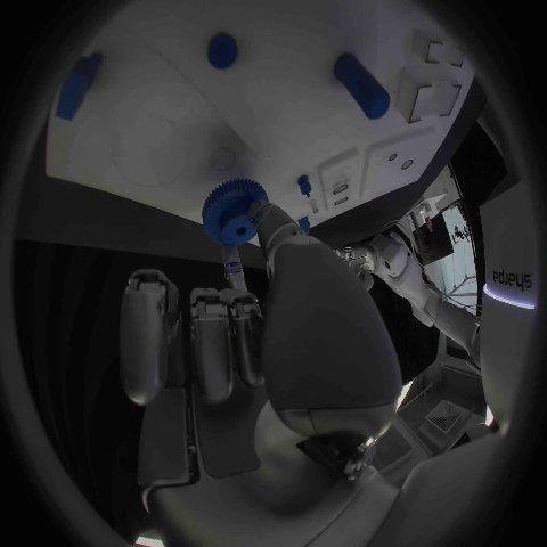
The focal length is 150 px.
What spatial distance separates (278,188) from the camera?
0.182 m

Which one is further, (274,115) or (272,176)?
(272,176)

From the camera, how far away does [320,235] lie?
0.405 m

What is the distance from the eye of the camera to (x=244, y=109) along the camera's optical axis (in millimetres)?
75

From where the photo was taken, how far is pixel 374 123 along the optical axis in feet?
0.347

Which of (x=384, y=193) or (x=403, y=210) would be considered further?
(x=403, y=210)

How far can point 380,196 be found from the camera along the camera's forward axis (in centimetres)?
26.4

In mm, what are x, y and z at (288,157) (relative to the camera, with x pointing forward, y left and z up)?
(140, -19, 96)

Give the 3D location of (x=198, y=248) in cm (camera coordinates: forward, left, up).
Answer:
(26.7, 13.5, 3.7)

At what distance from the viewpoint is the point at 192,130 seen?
0.084 metres

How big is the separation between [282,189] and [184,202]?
12.1 cm

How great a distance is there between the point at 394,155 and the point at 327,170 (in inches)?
4.18

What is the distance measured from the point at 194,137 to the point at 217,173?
0.042 metres

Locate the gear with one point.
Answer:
(233, 213)

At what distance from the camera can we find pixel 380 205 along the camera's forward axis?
31.2cm

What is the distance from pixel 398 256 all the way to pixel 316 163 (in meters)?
0.312

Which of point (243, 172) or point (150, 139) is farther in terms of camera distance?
point (243, 172)

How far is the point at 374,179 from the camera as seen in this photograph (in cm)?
19.3
